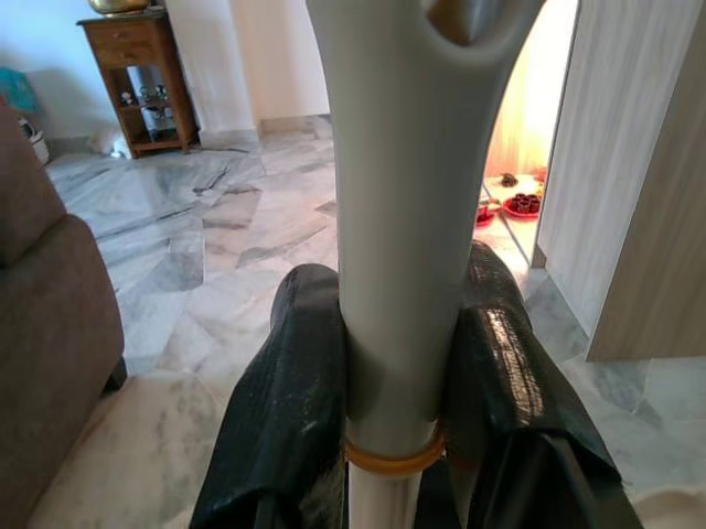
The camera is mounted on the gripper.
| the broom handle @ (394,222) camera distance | 6.1 cm |
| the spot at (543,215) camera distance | 121.8 cm |
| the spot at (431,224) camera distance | 6.2 cm |
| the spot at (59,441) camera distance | 82.3 cm |
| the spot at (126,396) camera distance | 102.3 cm |
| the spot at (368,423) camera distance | 8.1 cm |
